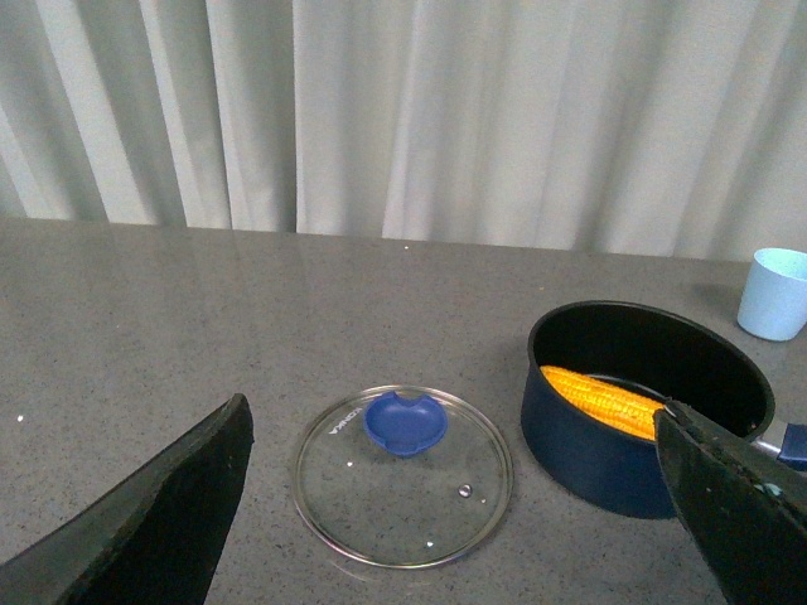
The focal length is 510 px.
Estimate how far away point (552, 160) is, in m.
0.673
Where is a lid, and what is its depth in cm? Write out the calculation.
Position in the image: (405, 472)
Edges: (294, 477), (512, 477)
Apparent span = 512 - 294 = 218 px
Real span: about 16.5 cm
Depth = focal length * real span / apparent span = 510 * 16.5 / 218 = 38.6 cm
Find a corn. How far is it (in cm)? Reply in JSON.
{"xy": [614, 406], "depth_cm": 36.3}
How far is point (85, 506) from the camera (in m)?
0.355
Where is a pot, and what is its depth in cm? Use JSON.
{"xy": [651, 352], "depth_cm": 45.1}
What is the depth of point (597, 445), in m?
0.334
